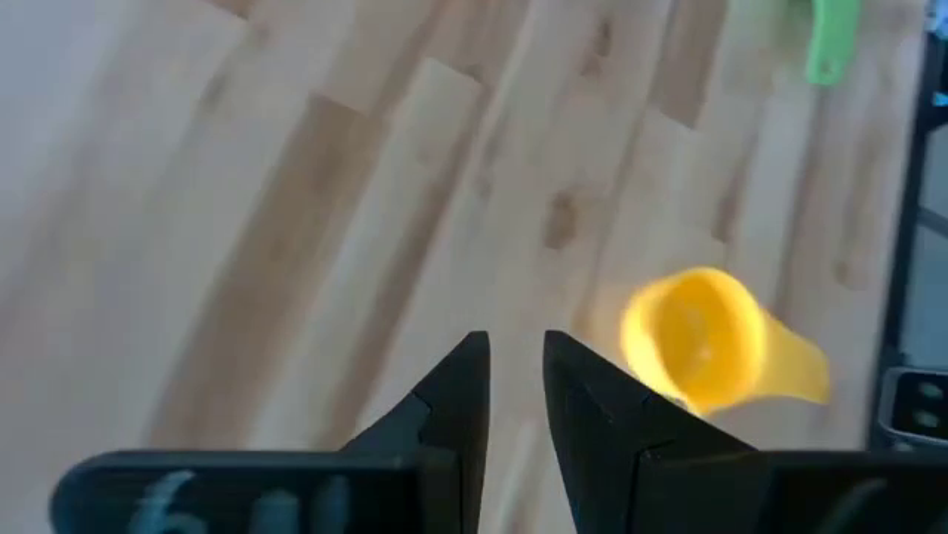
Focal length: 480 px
fingertip-to-yellow cup distance: 208 mm
EE-frame delta to the teal handle: Right 245 mm, up 96 mm, forward 275 mm
